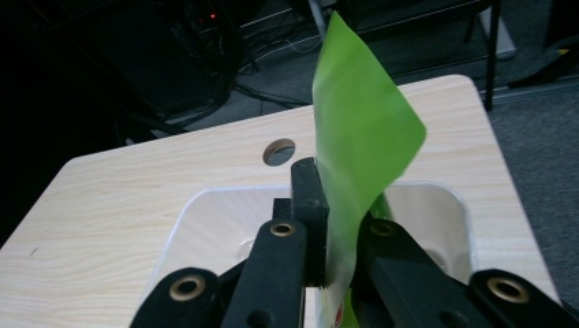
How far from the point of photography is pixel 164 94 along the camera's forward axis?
1.710 metres

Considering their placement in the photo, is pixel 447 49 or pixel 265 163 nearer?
pixel 265 163

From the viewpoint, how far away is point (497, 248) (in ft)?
0.801

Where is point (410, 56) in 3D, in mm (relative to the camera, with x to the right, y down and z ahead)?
(557, -490, 1355)

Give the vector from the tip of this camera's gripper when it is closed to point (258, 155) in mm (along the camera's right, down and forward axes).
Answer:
(-52, -19, 315)

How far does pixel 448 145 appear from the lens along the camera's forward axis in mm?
320

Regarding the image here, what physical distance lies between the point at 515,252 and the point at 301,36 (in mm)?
1913

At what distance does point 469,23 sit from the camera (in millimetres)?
1238

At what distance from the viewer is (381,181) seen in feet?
0.216

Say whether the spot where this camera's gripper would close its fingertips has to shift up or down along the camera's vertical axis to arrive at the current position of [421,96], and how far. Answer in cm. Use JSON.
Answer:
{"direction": "up", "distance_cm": 9.2}

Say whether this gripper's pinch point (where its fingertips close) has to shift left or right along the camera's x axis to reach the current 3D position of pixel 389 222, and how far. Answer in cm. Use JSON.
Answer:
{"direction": "right", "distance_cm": 1.7}

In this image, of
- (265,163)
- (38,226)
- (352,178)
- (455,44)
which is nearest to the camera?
(352,178)

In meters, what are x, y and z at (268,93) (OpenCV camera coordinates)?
(-0.116, -0.395, 1.679)

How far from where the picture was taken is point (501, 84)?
108.3cm

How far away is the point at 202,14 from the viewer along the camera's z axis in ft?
5.765

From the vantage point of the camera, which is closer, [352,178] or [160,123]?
[352,178]

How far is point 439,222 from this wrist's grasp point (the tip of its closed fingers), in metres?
0.154

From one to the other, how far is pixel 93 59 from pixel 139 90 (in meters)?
0.320

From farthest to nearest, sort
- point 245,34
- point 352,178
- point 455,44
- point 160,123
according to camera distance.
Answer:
point 245,34 → point 160,123 → point 455,44 → point 352,178

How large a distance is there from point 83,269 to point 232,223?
27.7 centimetres

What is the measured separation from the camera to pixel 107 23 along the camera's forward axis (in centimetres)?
135.8

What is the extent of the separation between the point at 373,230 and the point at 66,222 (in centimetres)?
61.3

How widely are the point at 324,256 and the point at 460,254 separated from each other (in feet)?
0.514

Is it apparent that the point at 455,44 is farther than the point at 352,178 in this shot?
Yes

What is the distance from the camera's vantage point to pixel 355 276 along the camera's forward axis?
0.071 metres

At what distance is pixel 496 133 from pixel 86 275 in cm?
116.0

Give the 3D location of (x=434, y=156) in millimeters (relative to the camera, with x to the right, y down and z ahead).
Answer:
(157, -8, 318)
